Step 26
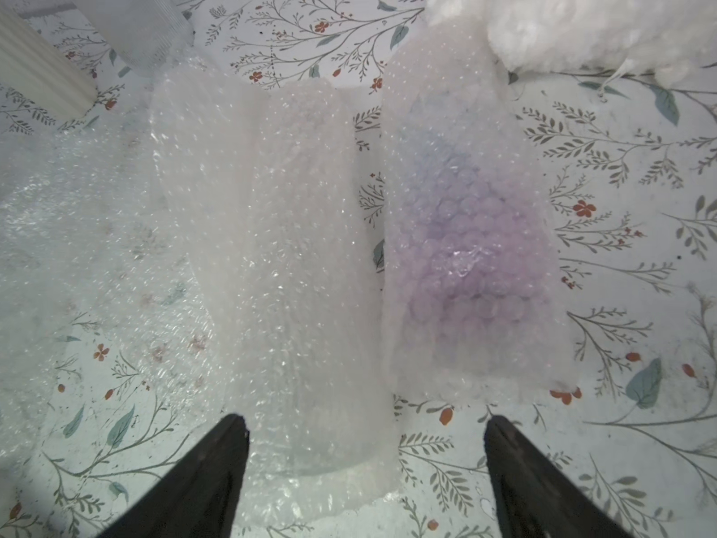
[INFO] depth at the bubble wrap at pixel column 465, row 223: 6in
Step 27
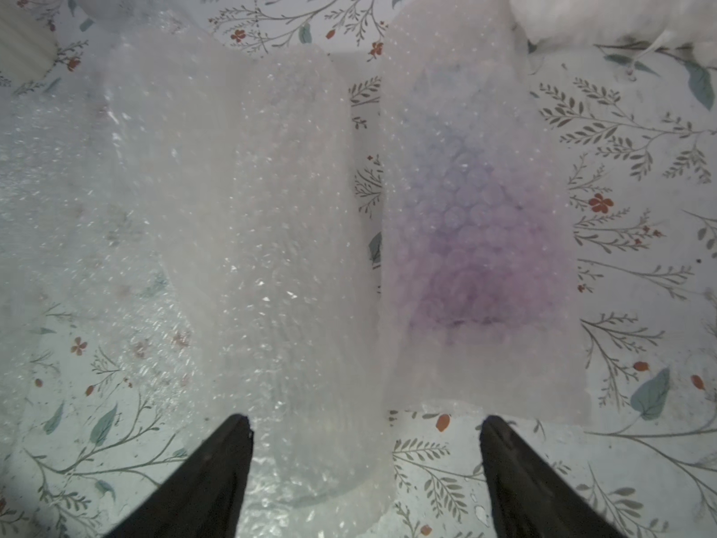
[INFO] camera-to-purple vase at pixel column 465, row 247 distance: 5in
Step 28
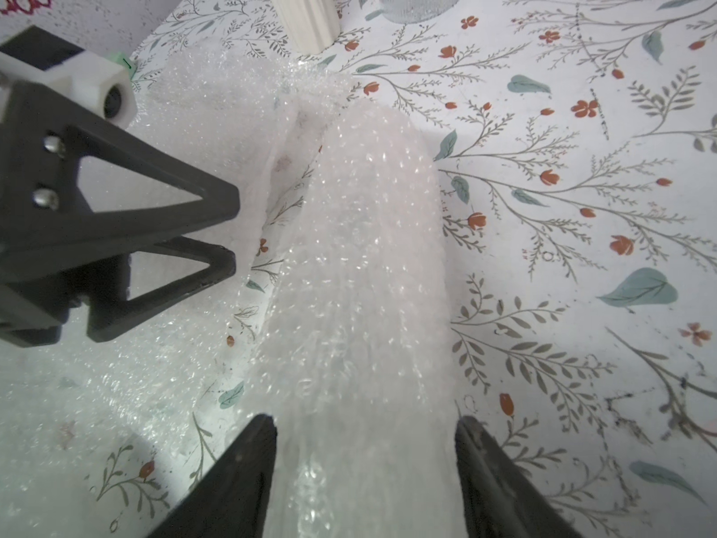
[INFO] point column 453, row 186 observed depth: 8in
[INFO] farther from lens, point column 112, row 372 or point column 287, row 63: Point column 287, row 63
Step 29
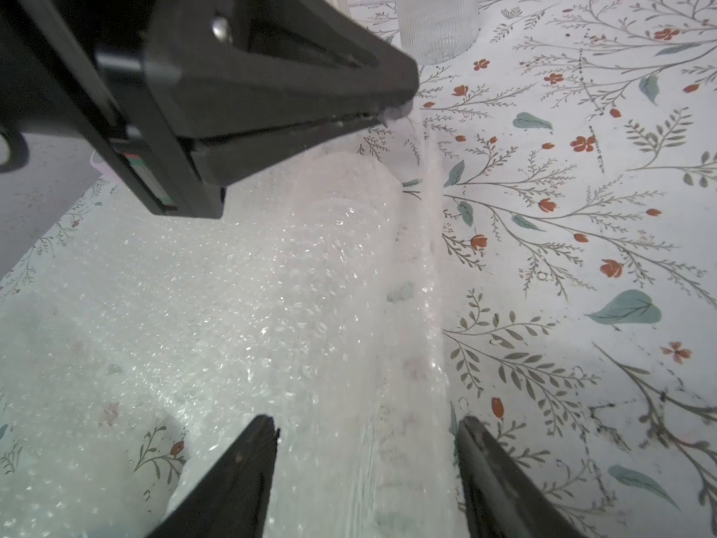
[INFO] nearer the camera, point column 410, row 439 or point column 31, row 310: Point column 410, row 439
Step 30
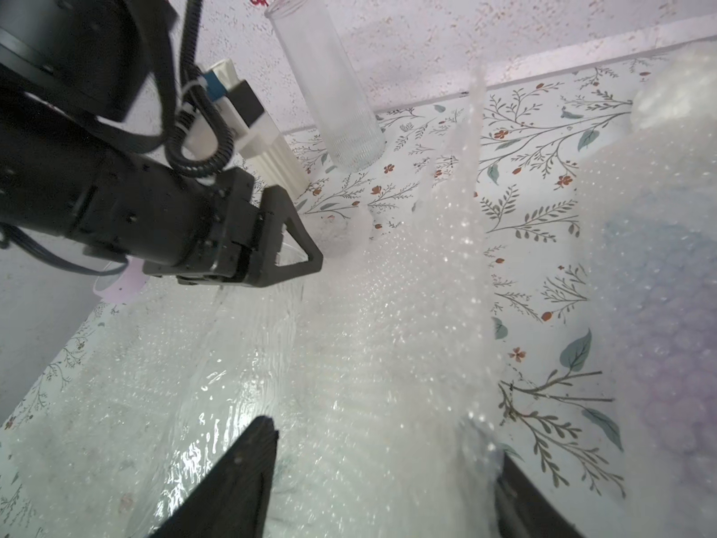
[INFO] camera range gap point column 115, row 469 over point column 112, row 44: 8in
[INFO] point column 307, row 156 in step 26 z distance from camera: 8in
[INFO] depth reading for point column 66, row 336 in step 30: 23in
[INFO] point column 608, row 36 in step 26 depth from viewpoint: 6in
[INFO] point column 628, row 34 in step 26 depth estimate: 7in
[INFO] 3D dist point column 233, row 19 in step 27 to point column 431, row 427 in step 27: 15in
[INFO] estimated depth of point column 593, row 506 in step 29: 5in
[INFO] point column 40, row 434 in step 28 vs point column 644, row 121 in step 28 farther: Point column 40, row 434 in step 28
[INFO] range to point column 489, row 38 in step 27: 7in
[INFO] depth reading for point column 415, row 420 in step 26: 8in
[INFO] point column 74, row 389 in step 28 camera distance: 9in
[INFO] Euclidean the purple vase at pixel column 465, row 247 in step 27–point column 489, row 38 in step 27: 5in
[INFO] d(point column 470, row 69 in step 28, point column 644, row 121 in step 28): 5in
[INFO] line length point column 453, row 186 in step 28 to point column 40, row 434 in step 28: 14in
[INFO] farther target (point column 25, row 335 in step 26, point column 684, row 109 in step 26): Point column 25, row 335 in step 26
